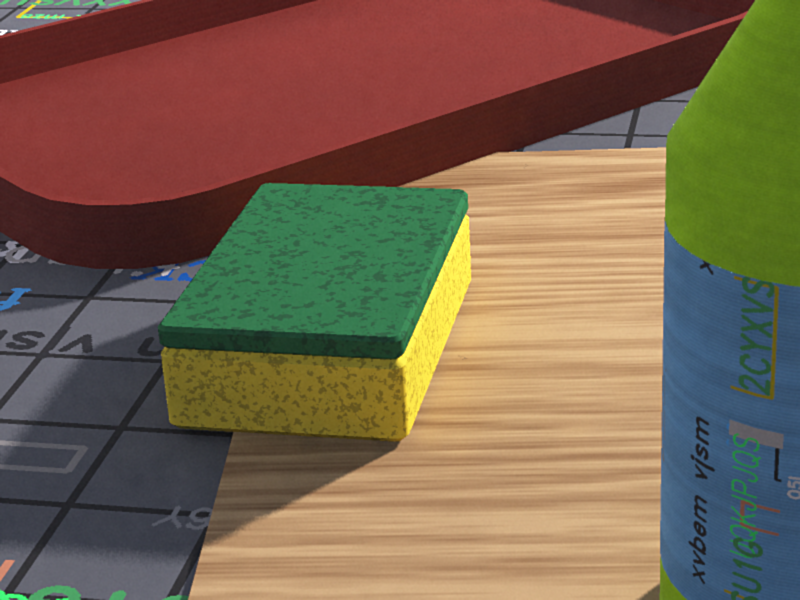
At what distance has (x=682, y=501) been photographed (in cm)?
32.6

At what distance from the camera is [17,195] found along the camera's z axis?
535 millimetres

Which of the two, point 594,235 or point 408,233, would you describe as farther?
point 594,235

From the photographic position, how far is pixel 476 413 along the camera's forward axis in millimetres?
431

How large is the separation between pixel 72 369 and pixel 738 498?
0.703 feet

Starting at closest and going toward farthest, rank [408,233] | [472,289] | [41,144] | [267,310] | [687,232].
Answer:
[687,232]
[267,310]
[408,233]
[472,289]
[41,144]

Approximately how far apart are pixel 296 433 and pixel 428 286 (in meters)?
0.049

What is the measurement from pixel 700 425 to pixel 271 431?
140 mm

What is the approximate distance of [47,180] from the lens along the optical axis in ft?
1.918

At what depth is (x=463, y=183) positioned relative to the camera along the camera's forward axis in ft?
1.860

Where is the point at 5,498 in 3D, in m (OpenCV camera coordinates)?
(-0.092, 0.046, 0.410)

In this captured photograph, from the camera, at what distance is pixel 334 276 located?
43.9cm

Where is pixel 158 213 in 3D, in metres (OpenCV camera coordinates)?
(-0.071, -0.025, 0.518)

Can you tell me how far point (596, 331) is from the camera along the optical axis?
46.8 centimetres

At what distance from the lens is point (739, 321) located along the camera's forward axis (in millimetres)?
298

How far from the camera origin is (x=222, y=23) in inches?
28.94

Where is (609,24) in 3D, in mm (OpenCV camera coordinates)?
(84, -111, 708)

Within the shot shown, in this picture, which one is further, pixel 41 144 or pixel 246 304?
pixel 41 144

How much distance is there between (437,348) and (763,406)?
0.521 ft

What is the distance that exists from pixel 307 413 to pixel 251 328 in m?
0.025

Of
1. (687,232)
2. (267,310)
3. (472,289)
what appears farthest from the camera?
(472,289)

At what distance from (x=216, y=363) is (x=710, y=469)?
0.145 meters
